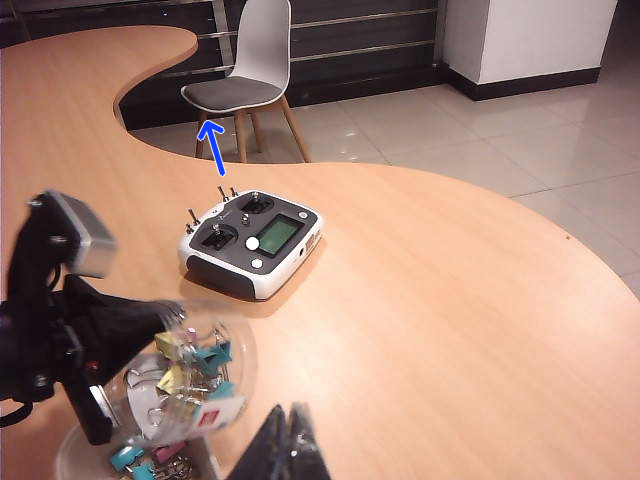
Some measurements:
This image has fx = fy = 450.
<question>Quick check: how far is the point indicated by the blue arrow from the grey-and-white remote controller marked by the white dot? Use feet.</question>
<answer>around 9.3 feet</answer>
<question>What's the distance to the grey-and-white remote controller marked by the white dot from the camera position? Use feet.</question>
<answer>around 2.0 feet</answer>
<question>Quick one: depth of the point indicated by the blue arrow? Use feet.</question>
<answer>around 10.5 feet</answer>
